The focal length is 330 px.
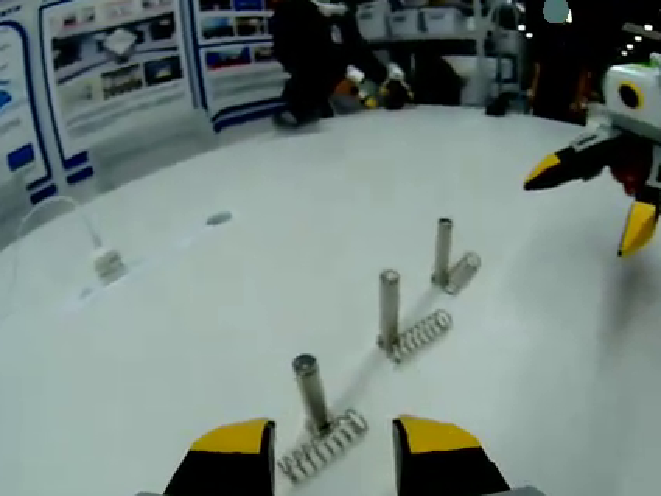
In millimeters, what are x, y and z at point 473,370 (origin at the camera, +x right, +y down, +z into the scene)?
(93, 78, 188)

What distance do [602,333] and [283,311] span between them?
10.37 inches

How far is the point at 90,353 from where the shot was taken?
0.23 m

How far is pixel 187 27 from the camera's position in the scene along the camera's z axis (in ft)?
5.52

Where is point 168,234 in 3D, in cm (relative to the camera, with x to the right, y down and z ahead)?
(-23.0, -2.2, 43.1)

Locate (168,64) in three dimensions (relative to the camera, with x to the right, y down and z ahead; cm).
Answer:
(-102.9, -119.7, 170.2)

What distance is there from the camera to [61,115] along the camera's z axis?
1.29 metres

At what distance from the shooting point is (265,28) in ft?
6.94

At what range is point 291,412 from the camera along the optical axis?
0.581 feet

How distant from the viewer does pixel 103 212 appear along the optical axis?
597mm

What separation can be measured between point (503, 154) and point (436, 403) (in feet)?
2.12

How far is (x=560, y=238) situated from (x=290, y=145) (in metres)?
0.71

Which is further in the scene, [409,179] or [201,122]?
[201,122]

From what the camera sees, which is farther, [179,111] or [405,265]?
[179,111]

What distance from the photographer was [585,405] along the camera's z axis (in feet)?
0.47

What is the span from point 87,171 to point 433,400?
210.4 centimetres

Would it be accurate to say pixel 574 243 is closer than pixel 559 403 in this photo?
No

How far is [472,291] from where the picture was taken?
10.11 inches

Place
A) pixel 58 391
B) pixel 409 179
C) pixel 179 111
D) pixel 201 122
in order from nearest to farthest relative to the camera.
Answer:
pixel 58 391
pixel 409 179
pixel 201 122
pixel 179 111

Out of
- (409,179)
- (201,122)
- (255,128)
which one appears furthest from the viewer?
(255,128)

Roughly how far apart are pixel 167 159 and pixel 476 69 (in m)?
2.24

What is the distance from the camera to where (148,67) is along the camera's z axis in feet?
5.28

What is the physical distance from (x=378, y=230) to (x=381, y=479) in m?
0.27
